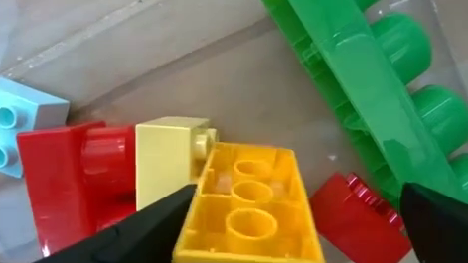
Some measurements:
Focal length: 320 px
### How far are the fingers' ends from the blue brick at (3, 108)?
about 11.8 centimeters

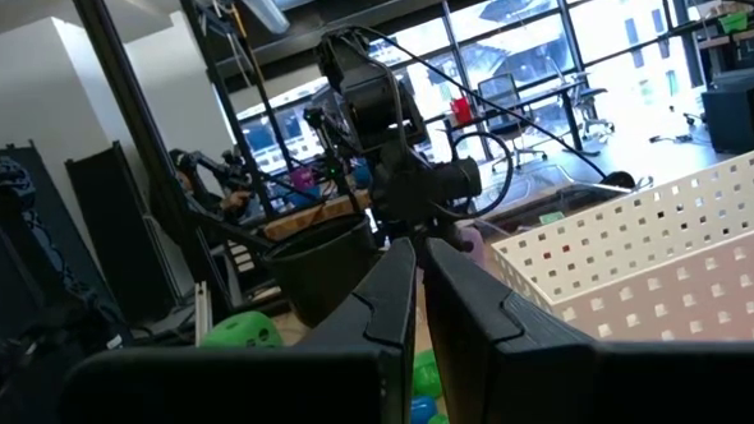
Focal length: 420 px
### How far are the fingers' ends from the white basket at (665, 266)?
about 23.9 centimeters

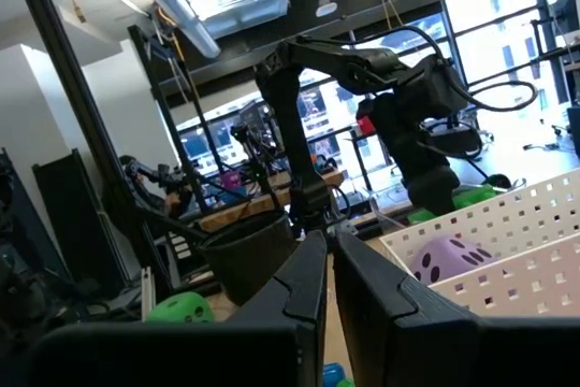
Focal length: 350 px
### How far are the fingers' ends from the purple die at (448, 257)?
about 27.8 centimeters

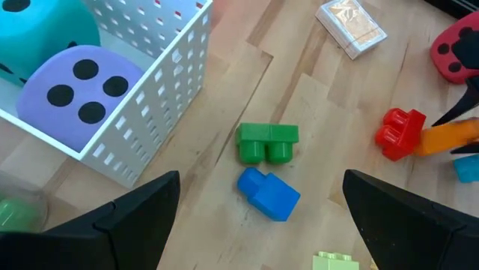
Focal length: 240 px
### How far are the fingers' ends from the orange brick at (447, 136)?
about 31.0 centimeters

